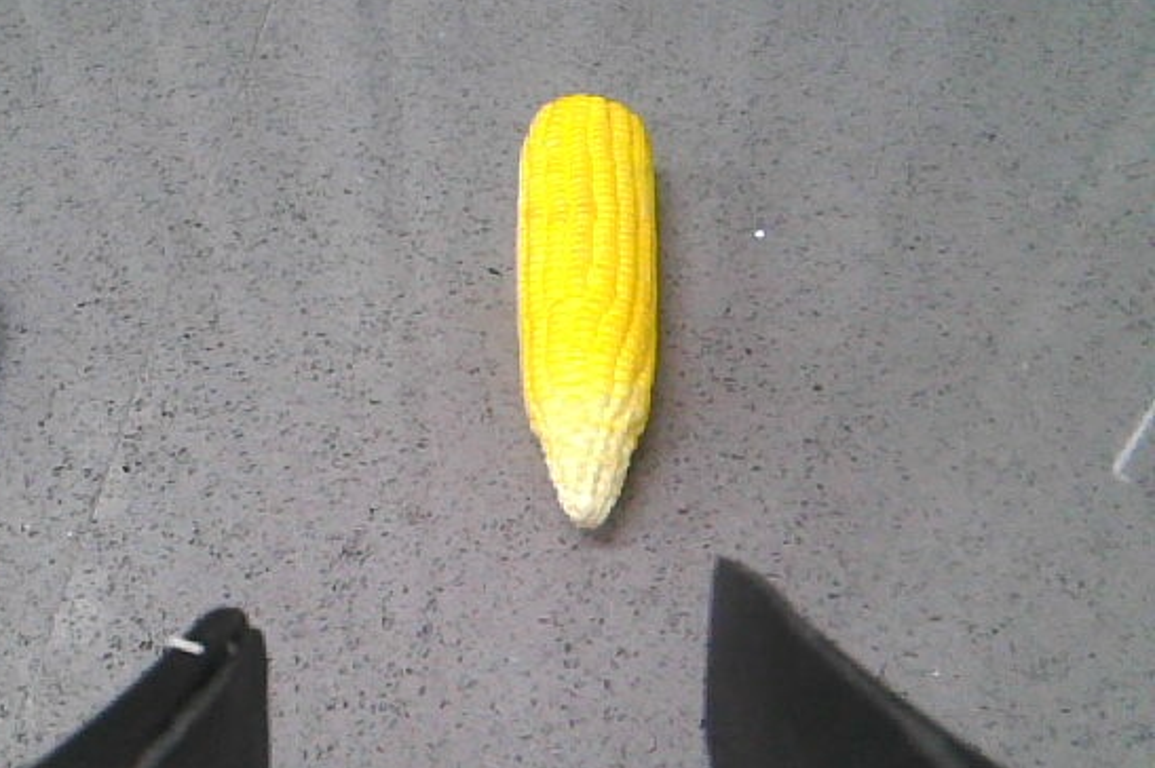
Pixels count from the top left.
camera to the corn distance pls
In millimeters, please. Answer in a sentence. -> The range from the camera to the corn is 350 mm.
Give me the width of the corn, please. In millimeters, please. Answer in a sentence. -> The breadth of the corn is about 44 mm.
